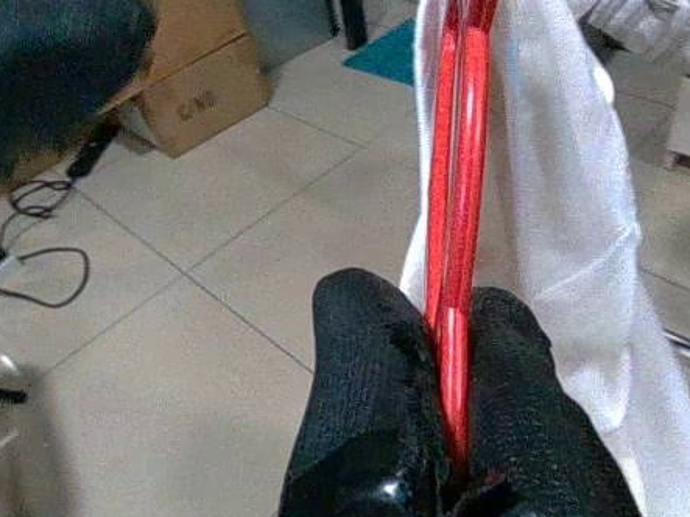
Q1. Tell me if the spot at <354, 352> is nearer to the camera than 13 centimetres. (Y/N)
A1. Y

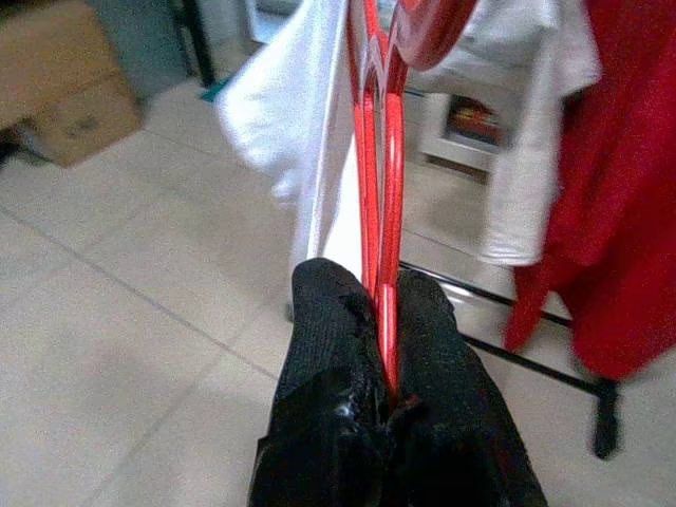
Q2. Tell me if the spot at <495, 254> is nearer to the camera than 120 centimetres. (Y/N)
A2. Y

